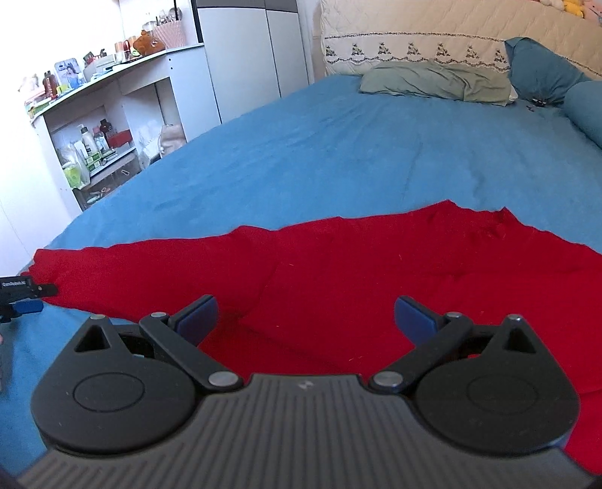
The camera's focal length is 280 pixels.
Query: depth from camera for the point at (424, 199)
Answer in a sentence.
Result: In this image, the depth of the point at (424, 199) is roughly 0.324 m.
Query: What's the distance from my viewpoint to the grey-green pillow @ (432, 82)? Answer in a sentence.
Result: Measured from the camera, the grey-green pillow @ (432, 82) is 0.865 m away.
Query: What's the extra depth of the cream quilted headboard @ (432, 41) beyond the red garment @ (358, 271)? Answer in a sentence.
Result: Measured from the camera, the cream quilted headboard @ (432, 41) sits behind the red garment @ (358, 271) by 0.824 m.
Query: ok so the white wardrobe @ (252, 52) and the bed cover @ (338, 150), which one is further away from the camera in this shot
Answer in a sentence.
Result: Of the white wardrobe @ (252, 52) and the bed cover @ (338, 150), the more remote from the camera is the white wardrobe.
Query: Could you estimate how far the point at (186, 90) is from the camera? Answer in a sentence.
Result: Relative to the camera, the point at (186, 90) sits at a depth of 0.732 m.
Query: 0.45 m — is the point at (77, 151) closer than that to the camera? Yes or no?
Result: no
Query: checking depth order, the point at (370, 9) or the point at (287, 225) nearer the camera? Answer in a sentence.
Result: Between the point at (370, 9) and the point at (287, 225), the lens is nearest to the point at (287, 225).
